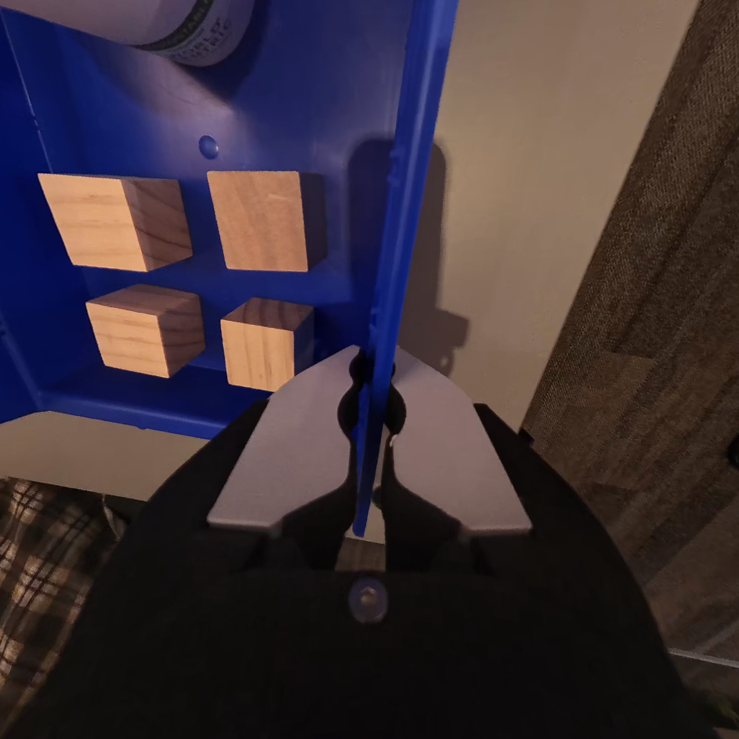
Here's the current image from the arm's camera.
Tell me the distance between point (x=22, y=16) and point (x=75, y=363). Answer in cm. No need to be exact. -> 16 cm
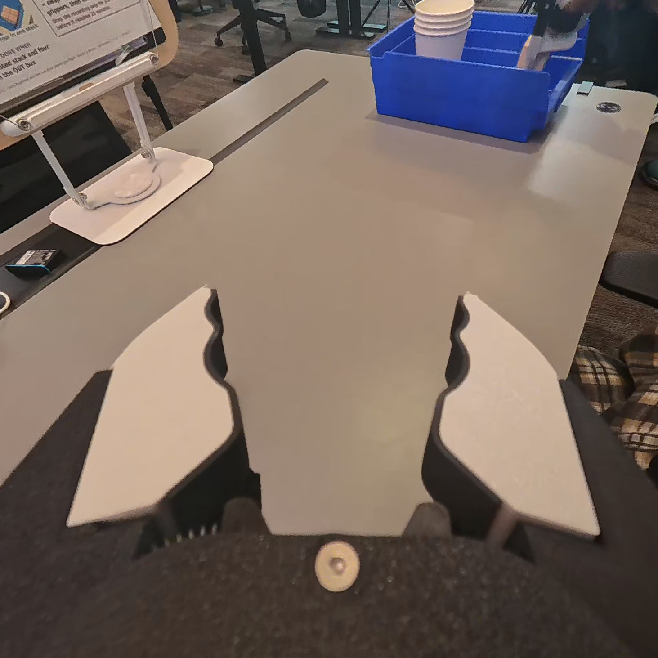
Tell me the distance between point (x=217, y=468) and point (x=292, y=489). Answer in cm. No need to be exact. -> 25 cm
